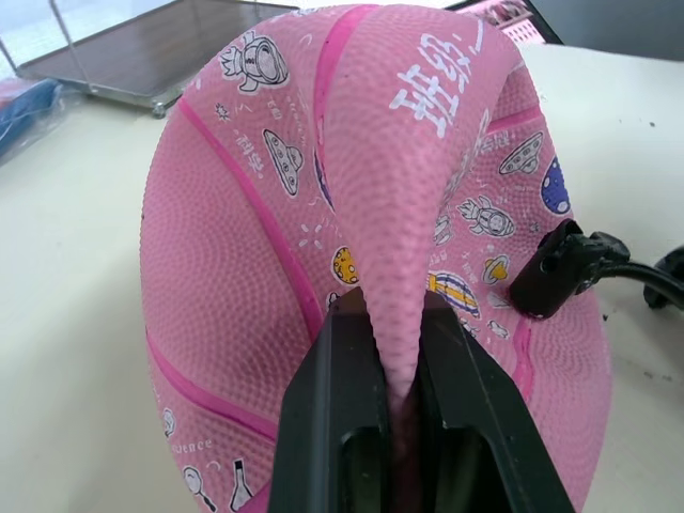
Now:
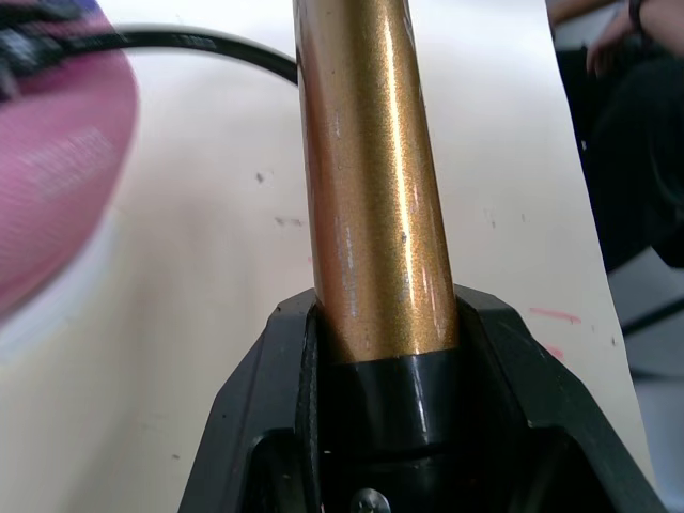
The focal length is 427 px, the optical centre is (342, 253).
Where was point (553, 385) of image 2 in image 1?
on the gripper
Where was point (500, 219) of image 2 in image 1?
out of view
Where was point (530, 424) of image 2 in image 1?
on the gripper
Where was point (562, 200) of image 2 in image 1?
out of view
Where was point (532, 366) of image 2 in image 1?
on the gripper
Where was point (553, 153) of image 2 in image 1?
out of view
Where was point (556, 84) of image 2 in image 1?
out of view
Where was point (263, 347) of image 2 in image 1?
on the gripper
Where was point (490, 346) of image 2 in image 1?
on the gripper
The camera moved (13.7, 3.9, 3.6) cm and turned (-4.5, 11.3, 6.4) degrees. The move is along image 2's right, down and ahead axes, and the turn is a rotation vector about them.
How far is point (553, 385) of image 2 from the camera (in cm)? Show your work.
Match in image 1: it moves with the camera, so can't triangulate
Depth by eye: about 6.1 cm
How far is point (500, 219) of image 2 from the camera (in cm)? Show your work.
Match in image 1: out of view, so can't triangulate
Depth by eye: about 21.4 cm
